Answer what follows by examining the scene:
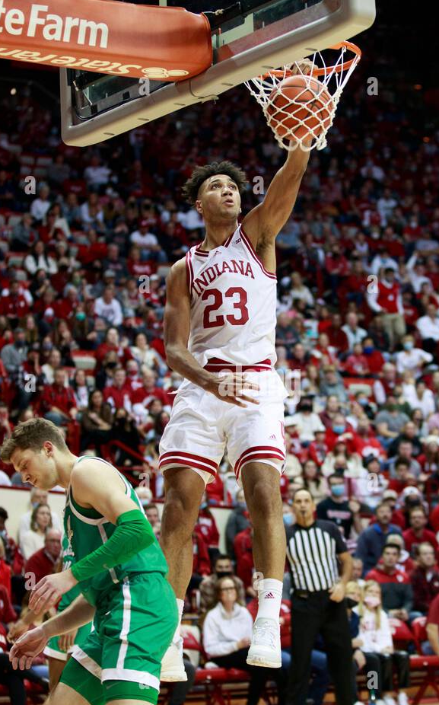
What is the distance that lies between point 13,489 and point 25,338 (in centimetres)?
262

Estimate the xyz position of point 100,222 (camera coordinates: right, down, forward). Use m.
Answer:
(-1.89, -2.06, 20.44)

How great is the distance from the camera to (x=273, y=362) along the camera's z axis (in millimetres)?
6548

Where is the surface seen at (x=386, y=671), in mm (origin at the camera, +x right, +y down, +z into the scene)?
(1811, 3470, 13654)

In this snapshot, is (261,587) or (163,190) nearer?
(261,587)

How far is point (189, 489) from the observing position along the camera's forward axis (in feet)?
20.8

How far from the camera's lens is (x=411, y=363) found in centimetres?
2004

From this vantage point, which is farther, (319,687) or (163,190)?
(163,190)

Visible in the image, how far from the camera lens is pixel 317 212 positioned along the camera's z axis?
23434mm

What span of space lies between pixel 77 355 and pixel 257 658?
37.7 ft

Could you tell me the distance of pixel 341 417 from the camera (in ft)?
57.2

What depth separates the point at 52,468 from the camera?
5.43m

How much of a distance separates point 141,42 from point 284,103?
0.76 metres

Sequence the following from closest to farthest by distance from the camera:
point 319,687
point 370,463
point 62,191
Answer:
point 319,687
point 370,463
point 62,191

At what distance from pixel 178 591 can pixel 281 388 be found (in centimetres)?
113

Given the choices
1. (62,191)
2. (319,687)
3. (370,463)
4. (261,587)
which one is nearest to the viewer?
(261,587)

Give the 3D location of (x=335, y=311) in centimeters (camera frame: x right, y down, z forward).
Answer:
(190, -66, 2076)

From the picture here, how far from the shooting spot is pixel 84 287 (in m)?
18.2

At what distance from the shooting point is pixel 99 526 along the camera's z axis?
17.8ft

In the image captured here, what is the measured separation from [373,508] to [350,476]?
0.51m

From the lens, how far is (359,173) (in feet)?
82.1

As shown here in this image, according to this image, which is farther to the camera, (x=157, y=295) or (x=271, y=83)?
(x=157, y=295)

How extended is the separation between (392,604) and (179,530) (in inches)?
347
